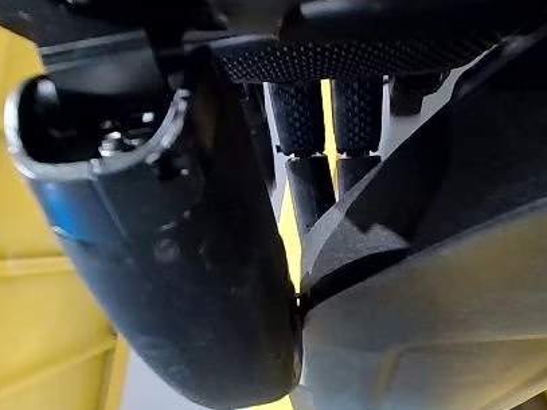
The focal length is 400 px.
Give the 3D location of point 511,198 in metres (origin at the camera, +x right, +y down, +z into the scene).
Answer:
(0.043, -0.001, 0.069)

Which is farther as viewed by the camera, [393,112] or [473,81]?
[393,112]

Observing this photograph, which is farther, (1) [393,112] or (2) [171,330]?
(1) [393,112]

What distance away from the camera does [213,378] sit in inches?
3.31

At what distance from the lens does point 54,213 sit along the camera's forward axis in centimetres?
6.5

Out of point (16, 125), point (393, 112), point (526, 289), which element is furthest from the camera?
point (393, 112)

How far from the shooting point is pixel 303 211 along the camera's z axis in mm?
154

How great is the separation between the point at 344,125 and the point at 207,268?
86mm

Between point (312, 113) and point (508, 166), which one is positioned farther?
point (312, 113)

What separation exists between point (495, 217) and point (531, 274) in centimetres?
2.4

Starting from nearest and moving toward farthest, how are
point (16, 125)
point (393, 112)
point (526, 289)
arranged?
point (16, 125) < point (526, 289) < point (393, 112)

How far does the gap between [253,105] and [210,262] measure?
7.5cm

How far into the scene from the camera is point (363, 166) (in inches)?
5.66

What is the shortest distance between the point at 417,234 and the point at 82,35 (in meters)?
0.064

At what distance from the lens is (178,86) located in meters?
0.062

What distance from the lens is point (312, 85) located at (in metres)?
0.131

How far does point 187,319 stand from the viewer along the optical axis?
7.7cm

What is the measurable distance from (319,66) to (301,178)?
71 millimetres

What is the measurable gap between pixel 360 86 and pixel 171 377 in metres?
0.095

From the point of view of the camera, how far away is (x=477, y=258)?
0.256 ft

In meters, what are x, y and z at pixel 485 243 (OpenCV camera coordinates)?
(0.041, 0.008, 0.074)

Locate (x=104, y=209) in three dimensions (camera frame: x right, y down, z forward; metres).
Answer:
(-0.025, 0.001, 0.062)

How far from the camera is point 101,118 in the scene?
0.064m
